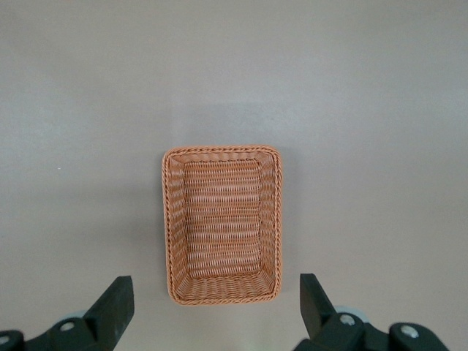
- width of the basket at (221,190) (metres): 0.241
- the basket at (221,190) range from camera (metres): 0.637
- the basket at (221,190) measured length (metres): 0.343
